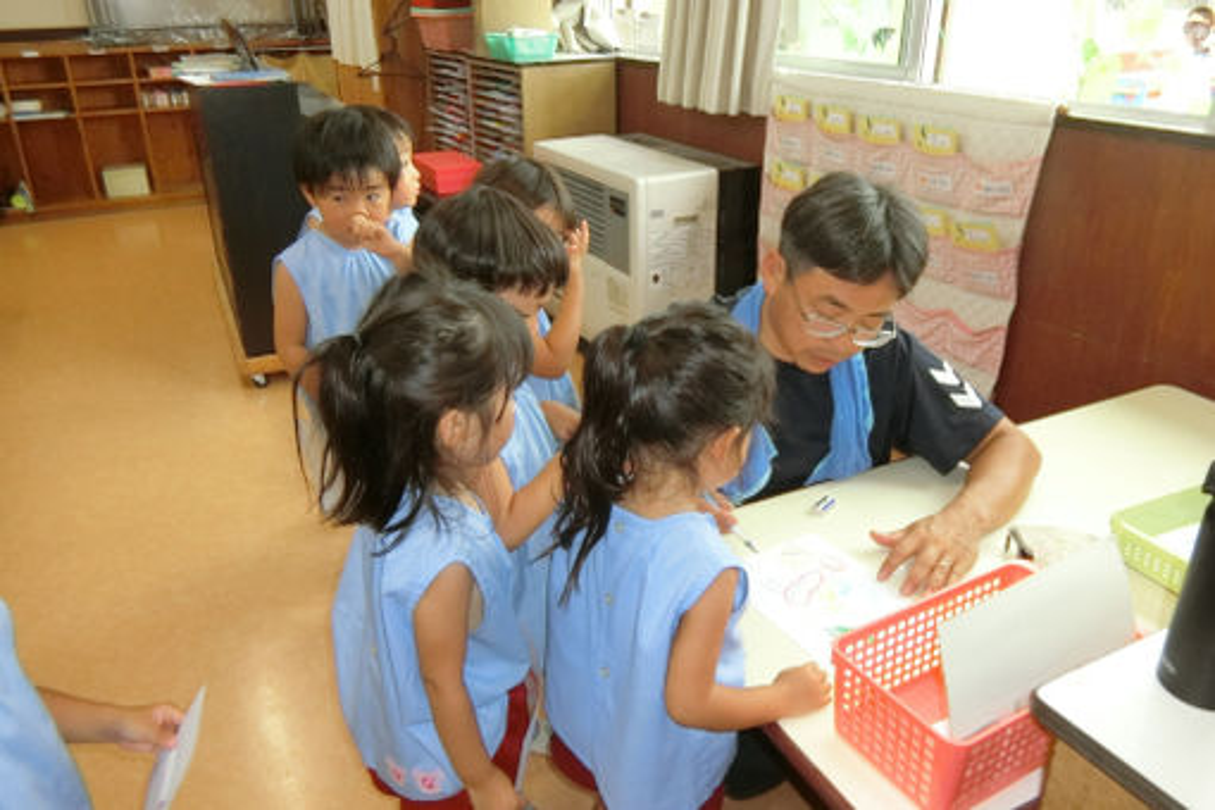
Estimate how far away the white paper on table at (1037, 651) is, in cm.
75.5
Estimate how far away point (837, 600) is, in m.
1.120
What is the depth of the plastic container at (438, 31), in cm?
372.3
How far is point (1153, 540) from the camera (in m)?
1.174
